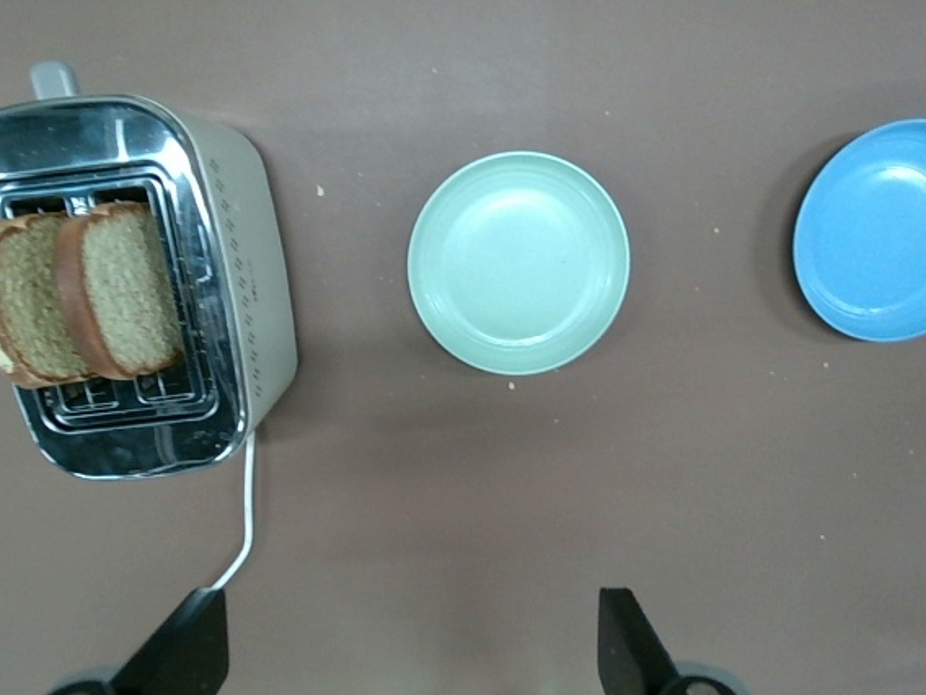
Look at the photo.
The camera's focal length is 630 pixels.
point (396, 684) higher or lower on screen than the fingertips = lower
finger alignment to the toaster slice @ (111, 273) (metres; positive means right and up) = -0.198, +0.097
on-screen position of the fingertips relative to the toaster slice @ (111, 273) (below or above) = below
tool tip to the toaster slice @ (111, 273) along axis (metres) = 0.224
